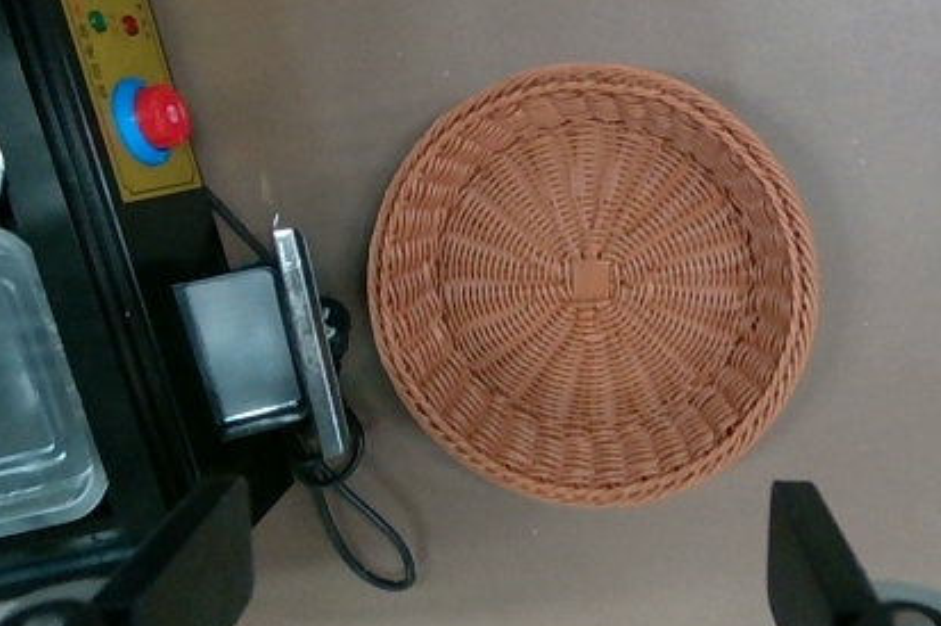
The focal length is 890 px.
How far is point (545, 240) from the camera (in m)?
0.610
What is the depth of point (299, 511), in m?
0.670
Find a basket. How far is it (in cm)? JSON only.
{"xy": [593, 272], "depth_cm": 60.8}
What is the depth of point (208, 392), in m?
0.584
